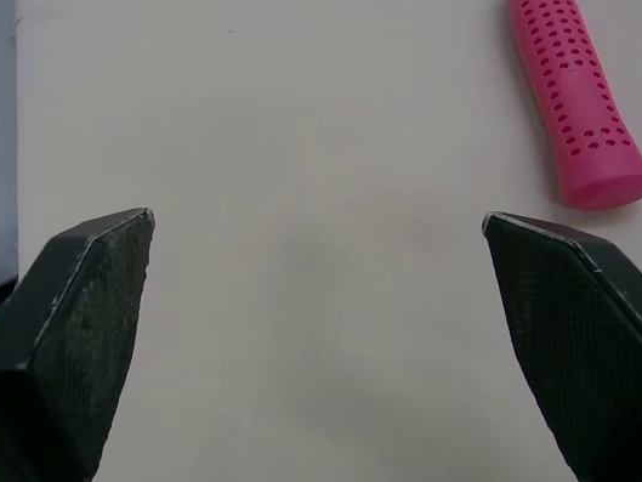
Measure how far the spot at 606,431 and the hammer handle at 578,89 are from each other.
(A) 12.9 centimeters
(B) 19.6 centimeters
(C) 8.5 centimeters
A
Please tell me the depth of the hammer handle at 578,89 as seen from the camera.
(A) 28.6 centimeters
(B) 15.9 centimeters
B
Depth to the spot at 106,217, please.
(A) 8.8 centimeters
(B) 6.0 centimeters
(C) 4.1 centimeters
A
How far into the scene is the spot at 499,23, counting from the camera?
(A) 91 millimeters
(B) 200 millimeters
B
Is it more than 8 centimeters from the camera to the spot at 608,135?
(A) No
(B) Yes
B
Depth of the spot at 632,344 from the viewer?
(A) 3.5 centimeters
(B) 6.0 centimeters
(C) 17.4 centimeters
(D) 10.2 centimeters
B
